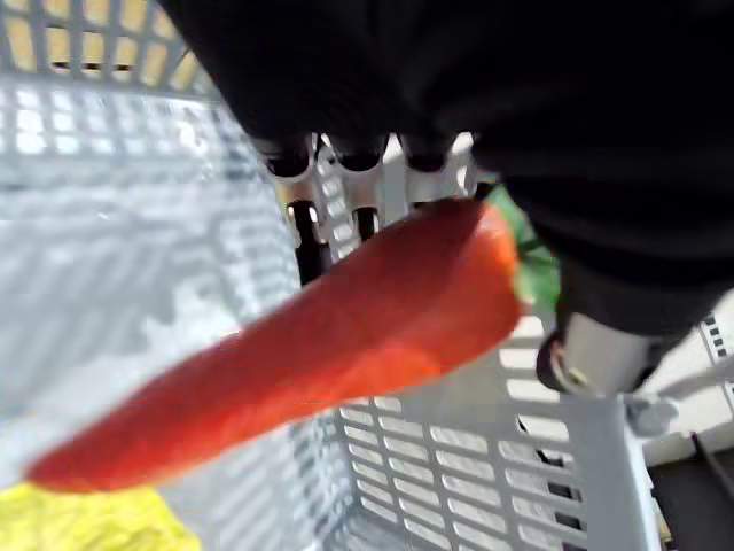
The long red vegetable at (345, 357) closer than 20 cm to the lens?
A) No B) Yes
B) Yes
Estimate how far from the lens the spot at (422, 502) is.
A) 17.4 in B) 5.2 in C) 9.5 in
C) 9.5 in
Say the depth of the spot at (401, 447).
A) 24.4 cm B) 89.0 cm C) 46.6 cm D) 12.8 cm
A) 24.4 cm
